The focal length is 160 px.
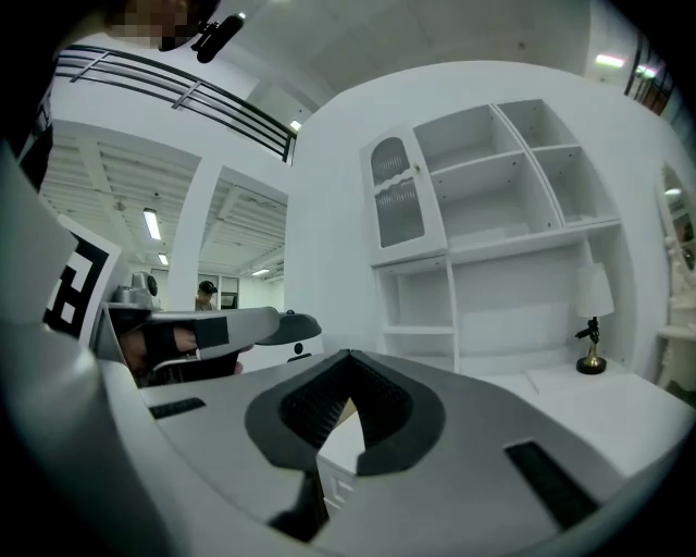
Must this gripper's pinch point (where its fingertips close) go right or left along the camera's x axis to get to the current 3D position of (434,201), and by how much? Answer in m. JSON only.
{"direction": "right", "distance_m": 0.301}

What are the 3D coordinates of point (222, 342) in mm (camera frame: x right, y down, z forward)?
(-87, 47, 92)

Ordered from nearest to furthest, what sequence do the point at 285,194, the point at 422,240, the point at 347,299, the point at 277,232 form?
the point at 422,240, the point at 347,299, the point at 285,194, the point at 277,232

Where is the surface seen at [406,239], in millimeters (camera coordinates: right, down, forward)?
(208, -124, 571)

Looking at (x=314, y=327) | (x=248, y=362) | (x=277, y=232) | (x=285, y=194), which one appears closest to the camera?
(x=248, y=362)

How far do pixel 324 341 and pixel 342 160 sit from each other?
1460 mm

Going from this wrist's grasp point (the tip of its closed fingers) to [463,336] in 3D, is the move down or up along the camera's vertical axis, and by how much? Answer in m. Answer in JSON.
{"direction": "down", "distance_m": 0.230}

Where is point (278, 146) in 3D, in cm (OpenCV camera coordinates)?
(-102.4, -186.8, 193.7)

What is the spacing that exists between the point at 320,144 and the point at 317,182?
562 millimetres

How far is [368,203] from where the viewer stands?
68.7 cm

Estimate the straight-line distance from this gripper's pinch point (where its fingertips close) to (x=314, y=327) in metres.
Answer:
0.827

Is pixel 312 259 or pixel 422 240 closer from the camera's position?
pixel 422 240

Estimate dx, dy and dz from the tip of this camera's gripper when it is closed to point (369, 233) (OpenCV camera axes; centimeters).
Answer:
(9.1, -22.2, 56.2)

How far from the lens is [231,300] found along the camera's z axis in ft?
19.642

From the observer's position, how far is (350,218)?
43.14 inches

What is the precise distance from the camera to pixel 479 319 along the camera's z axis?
59.6cm

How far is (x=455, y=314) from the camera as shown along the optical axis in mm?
478

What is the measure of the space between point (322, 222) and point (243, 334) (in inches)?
50.10

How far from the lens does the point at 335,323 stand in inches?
42.50

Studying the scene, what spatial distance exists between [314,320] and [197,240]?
1092mm

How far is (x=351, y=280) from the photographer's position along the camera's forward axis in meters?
1.032

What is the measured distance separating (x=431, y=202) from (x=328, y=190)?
1.004 metres

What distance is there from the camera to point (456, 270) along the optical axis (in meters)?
0.678

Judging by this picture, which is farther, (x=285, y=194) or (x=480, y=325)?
(x=285, y=194)

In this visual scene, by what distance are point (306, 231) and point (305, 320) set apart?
2.872 feet

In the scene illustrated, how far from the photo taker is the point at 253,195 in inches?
75.67
